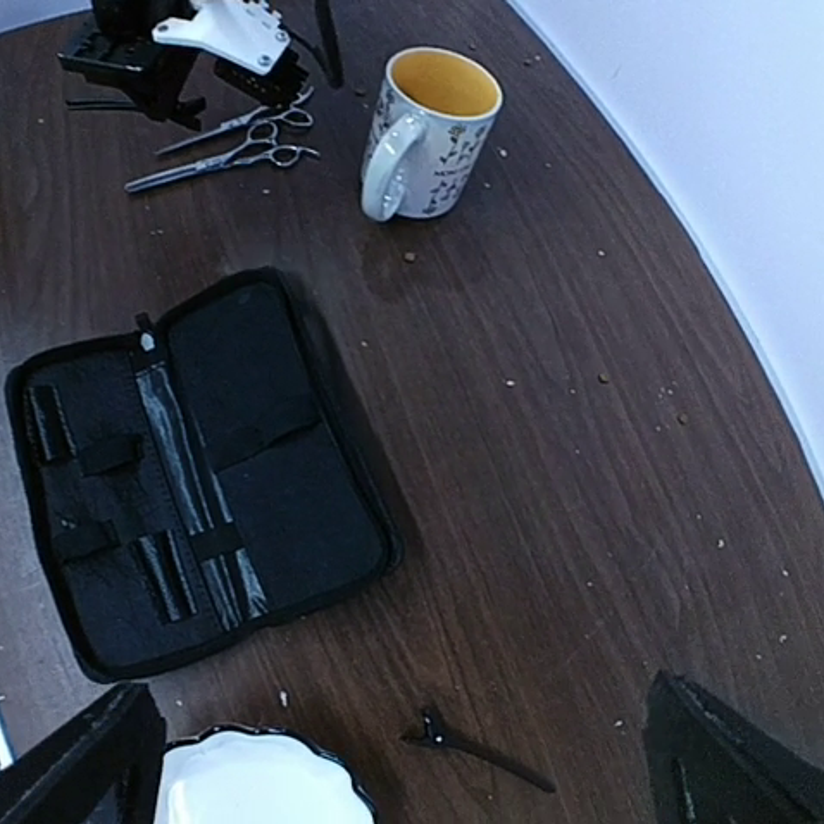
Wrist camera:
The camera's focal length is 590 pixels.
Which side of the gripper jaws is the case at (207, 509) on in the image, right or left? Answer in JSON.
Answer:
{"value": "left"}
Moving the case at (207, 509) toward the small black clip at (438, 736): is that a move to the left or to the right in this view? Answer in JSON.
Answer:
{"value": "right"}
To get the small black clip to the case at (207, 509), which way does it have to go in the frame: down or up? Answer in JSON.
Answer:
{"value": "up"}
